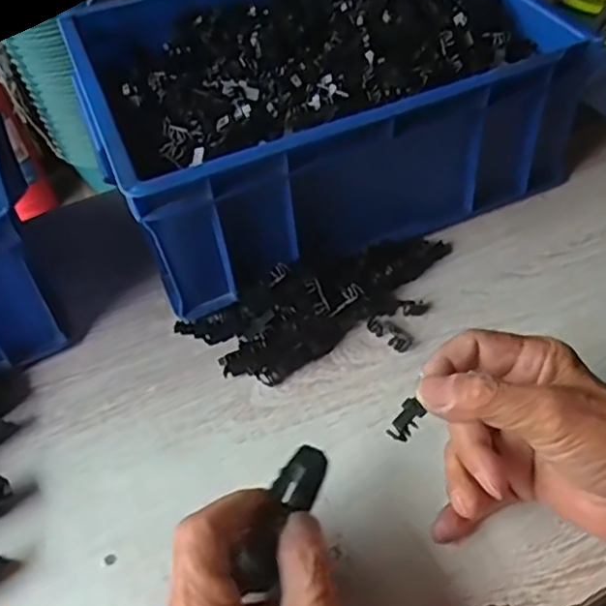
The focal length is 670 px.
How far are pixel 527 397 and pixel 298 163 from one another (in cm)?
20.0

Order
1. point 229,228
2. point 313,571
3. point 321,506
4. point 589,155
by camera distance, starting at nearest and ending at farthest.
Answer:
point 313,571 → point 321,506 → point 229,228 → point 589,155

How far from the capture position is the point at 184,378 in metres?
0.45

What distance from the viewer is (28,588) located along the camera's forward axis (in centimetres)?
36.9

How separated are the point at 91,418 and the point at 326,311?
166 millimetres

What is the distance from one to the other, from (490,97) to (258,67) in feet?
0.56

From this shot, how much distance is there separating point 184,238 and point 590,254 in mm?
295

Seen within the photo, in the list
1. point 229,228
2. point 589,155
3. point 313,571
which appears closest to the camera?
point 313,571

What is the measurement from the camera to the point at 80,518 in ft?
1.28

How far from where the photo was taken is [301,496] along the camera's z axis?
13.07 inches

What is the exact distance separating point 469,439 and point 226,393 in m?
0.17

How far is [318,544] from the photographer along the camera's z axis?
1.021 ft

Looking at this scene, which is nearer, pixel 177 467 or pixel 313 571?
pixel 313 571

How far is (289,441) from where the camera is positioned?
0.41 m

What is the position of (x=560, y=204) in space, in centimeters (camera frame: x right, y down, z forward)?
(20.4, -7.8, 52.5)

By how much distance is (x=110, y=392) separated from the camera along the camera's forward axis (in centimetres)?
44.8

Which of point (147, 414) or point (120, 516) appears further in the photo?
point (147, 414)

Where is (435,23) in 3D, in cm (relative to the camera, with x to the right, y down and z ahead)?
(9.8, -20.7, 48.9)

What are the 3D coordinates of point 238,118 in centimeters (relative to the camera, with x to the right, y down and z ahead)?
(-4.4, -12.7, 45.8)

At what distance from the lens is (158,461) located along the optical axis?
16.14 inches

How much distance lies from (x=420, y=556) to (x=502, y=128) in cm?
29.2

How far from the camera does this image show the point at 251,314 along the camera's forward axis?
0.46 metres

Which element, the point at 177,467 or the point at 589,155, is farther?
the point at 589,155
